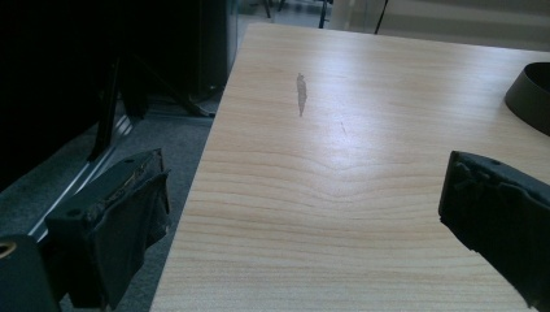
Estimate the distance between the camera and the spot at (221, 234). I need it in centimeters. Just the number.

14.3

Estimate the distance between the camera and the spot at (218, 31). I need it in centimeters. Just the number.

133.1

Estimate the distance between the camera and the spot at (203, 224). I need it in centimeters. Just the number.

14.6

Estimate the distance between the camera and the spot at (223, 35). I need it in centimeters. Just the number.

134.8

Estimate the distance between the camera and the spot at (313, 212). I need it in centimeters. Just the number.

16.0

